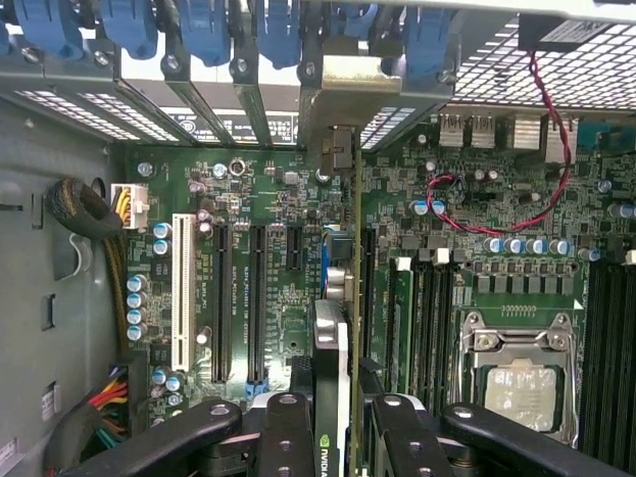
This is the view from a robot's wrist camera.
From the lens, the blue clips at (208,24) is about 10.4 centimeters away.
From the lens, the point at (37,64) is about 11.6 centimeters away.
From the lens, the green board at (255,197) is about 23.0 centimeters away.
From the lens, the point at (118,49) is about 11.7 centimeters away.
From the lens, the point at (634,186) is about 24.4 centimeters away.
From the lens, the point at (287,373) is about 23.4 centimeters away.
